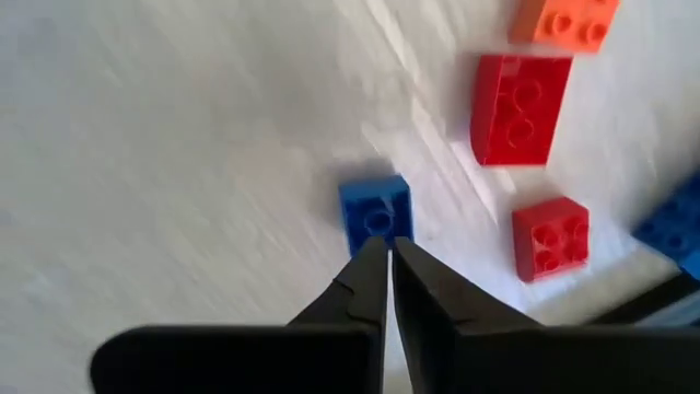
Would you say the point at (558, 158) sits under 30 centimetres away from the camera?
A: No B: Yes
B
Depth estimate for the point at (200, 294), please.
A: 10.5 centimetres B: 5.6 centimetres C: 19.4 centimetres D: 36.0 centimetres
C
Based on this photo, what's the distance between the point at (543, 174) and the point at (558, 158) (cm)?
1.1 centimetres
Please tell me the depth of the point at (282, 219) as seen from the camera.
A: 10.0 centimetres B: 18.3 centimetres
B
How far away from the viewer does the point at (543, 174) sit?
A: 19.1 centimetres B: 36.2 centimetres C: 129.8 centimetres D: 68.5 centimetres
A
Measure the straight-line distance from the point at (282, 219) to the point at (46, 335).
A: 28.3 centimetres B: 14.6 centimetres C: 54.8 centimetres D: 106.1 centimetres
B
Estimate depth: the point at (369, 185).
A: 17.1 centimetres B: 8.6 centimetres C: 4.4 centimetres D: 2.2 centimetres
A
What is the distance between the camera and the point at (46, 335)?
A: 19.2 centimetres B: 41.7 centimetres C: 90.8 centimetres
A
